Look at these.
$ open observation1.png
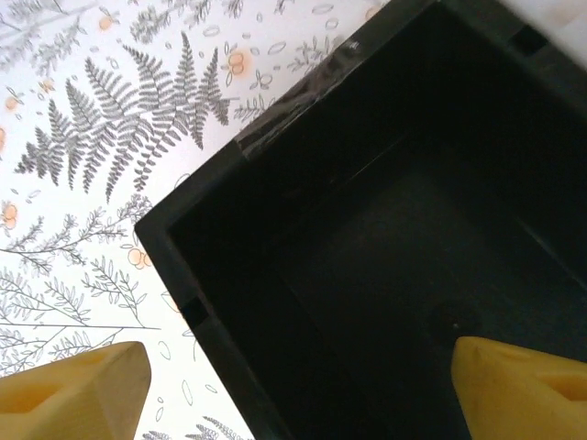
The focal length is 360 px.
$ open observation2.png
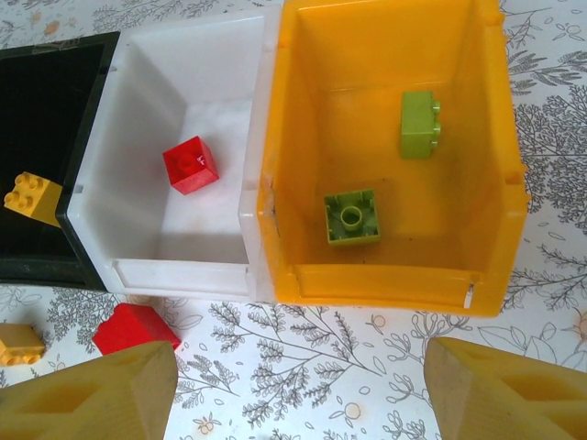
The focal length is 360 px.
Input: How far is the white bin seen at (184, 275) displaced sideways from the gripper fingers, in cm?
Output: To be in line with the white bin seen at (184, 275), the fingertips should slide 7.0 centimeters left.
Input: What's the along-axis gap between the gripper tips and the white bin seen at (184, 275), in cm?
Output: Depth-wise, along the approach, the white bin seen at (184, 275) lies in front of the fingers by 11.8 centimeters.
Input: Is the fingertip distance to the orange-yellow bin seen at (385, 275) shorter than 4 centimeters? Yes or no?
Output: no
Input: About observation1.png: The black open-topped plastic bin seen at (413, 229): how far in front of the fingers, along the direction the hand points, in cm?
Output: The along-axis distance from the fingertips to the black open-topped plastic bin seen at (413, 229) works out to 7.5 centimeters.
